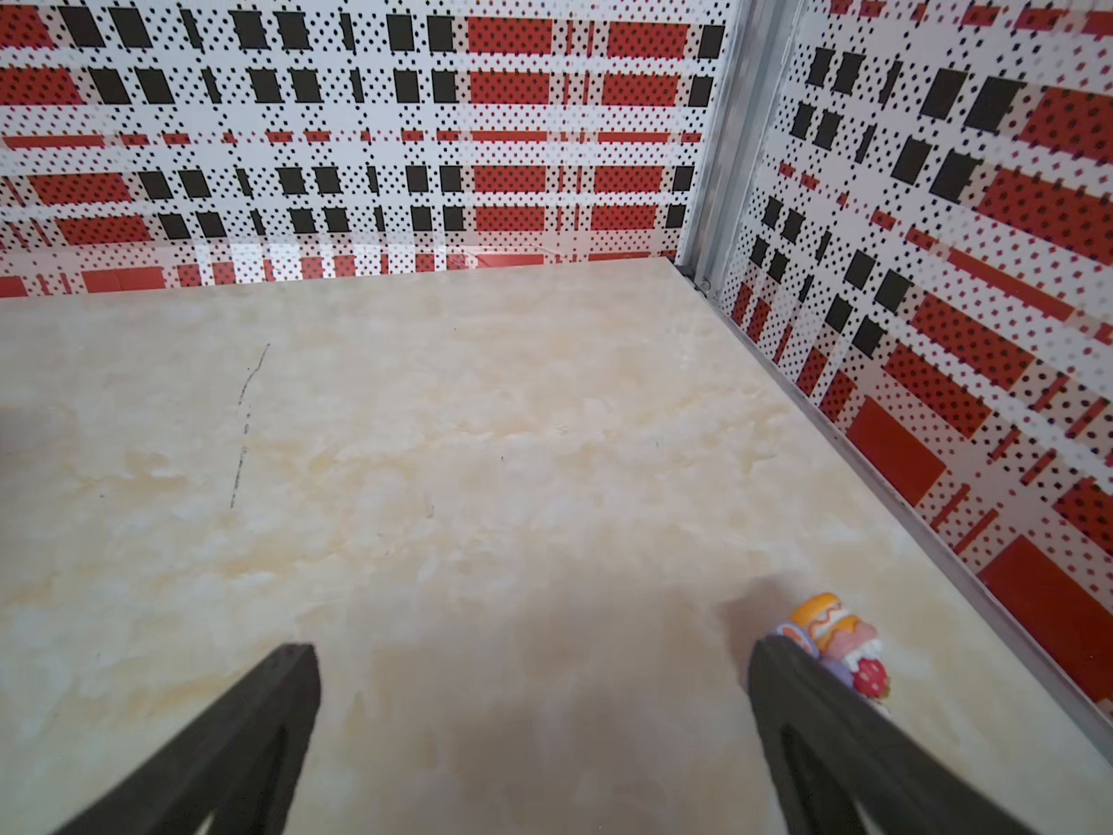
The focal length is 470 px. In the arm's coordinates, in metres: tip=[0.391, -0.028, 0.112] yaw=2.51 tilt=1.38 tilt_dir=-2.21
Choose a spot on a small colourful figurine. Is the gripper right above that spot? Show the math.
Small colourful figurine: pixel (831, 637)
Going straight down, the gripper lands at: (522, 830)
Error right in the image ~ 0.108 m
Error up in the image ~ 0.042 m
Image right, in the arm's axes = (cos(yaw), sin(yaw)) = (cos(2.51), sin(2.51)) = (-0.807, 0.590)
Image up, in the arm's axes = (-sin(yaw), cos(yaw)) = (-0.590, -0.807)
Move = error right * image right + error up * image up = 0.108 * (-0.807, 0.590) + 0.042 * (-0.590, -0.807) = (-0.112, 0.030) m
Goal = tip + move = (0.391, -0.028) + (-0.112, 0.030) = (0.279, 0.002) m
Distance to move = sqrt((-0.112)**2 + 0.030**2) = 0.116 m
Lined up (within 0.02 m)? 0.116 >= 0.02, so no
